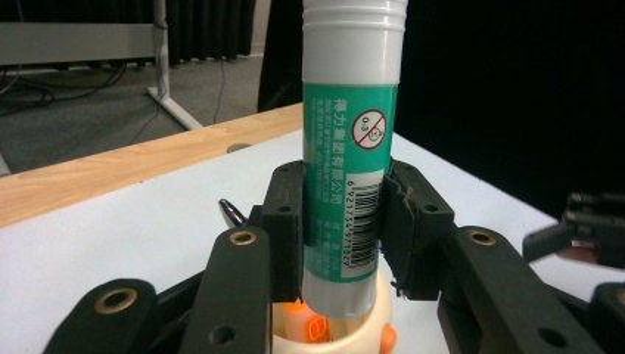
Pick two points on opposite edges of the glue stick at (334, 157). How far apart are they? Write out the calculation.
True span: about 2.4 cm
Opposite edges: (303, 157), (387, 159)
Apparent span = sqrt((387 - 303)^2 + (159 - 157)^2) = 84 px
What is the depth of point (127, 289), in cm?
6.0
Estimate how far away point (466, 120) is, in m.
0.788
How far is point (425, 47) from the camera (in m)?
0.799
